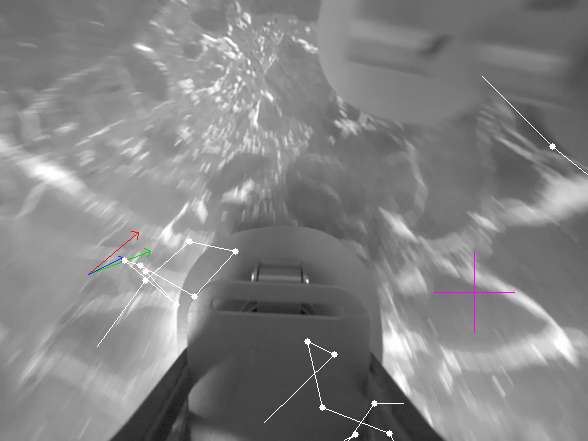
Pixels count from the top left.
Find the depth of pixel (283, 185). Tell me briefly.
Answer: 122 mm from the camera.
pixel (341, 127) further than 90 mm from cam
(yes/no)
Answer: yes
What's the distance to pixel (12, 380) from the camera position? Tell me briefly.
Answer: 138 mm, roughly.
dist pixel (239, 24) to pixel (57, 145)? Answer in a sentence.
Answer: They're about 113 mm apart.
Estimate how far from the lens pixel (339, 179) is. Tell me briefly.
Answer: Maybe 121 mm.
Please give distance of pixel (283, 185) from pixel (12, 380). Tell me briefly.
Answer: Approximately 199 mm.
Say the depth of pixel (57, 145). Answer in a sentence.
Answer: It's roughly 122 mm from the lens.
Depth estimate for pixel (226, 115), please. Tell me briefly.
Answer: Depth: 119 mm.
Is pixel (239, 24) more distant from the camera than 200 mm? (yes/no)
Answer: no
